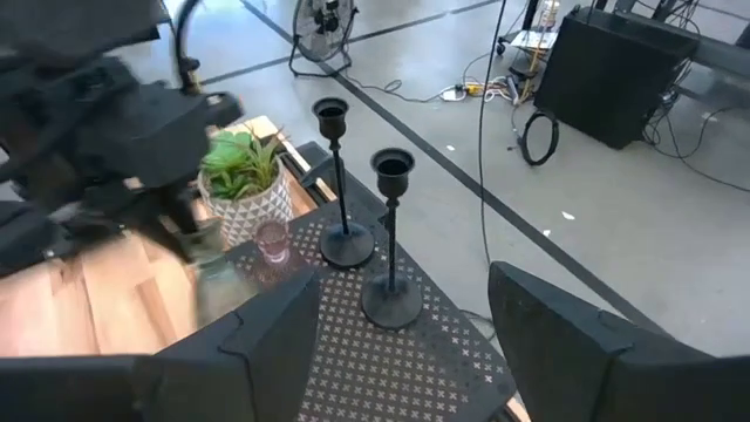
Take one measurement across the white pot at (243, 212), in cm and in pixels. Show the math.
Physical span ≈ 12.1 cm
Edge pixels: (211, 211), (287, 183)
Span in the image = sqrt((287 - 211)^2 + (211 - 183)^2) = 81 px
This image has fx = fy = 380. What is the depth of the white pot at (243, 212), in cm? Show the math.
Distance = focal length * physical span / span in the image = 380 * 12.1 / 81 = 56.8 cm
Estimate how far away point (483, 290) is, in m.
1.61
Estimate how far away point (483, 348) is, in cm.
40.1
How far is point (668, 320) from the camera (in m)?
1.53
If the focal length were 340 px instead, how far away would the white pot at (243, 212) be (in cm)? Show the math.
Distance = focal length * physical span / span in the image = 340 * 12.1 / 81 = 50.8 cm
